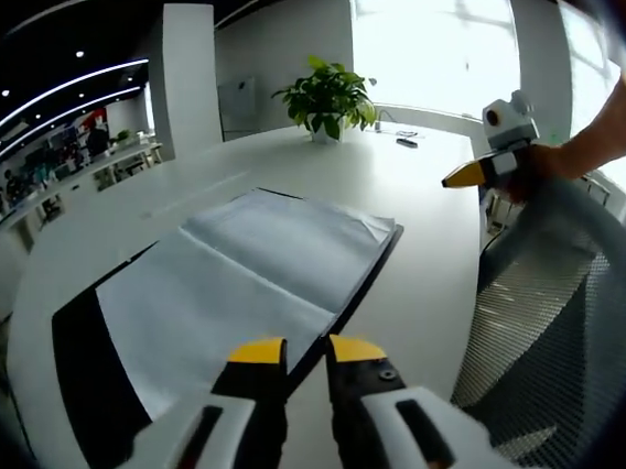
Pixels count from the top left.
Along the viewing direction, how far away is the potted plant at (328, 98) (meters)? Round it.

I'd estimate 0.74 m.

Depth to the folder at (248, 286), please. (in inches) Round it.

About 9 in from the camera.

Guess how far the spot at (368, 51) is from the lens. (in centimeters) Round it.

I'd estimate 187 cm.

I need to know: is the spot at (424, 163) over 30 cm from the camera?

Yes.

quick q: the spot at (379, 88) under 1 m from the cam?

No.

